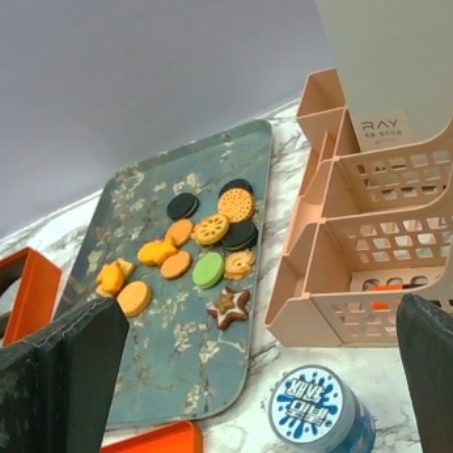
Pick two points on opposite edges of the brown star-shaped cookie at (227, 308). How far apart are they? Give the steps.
True size: about 4.2 cm
Edge pixels: (226, 328), (229, 289)
Apparent size = sqrt((229 - 226)^2 + (328 - 289)^2) = 39 px
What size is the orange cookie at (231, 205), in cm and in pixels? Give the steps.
True size: about 4.8 cm
Edge pixels: (217, 205), (253, 205)
Apparent size = 253 - 217 = 36 px
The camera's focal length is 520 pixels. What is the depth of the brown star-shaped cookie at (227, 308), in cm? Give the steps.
Depth = focal length * true size / apparent size = 520 * 4.2 / 39 = 56.0 cm
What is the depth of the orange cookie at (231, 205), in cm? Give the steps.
Depth = focal length * true size / apparent size = 520 * 4.8 / 36 = 69.3 cm
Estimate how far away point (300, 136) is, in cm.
71.4
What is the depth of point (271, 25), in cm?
69.9
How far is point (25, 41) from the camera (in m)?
0.686
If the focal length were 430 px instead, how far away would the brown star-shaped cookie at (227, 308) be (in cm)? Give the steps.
Depth = focal length * true size / apparent size = 430 * 4.2 / 39 = 46.3 cm
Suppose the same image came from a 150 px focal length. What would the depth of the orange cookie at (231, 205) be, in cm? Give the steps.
Depth = focal length * true size / apparent size = 150 * 4.8 / 36 = 20.0 cm
